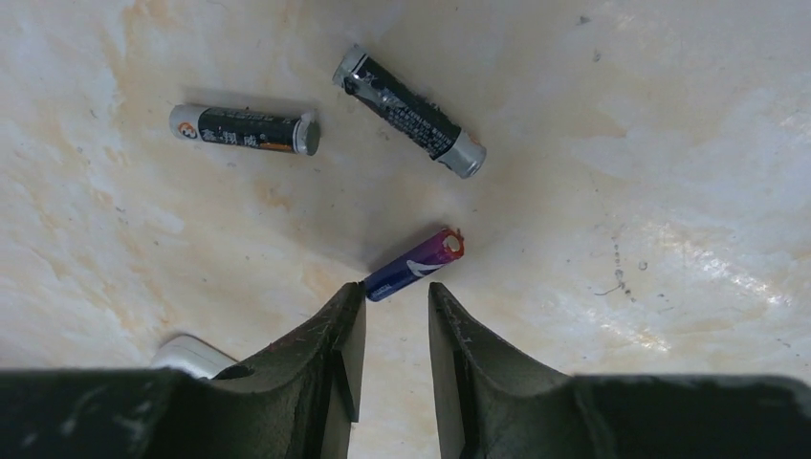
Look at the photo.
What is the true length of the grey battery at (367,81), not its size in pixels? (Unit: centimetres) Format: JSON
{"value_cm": 4.2}
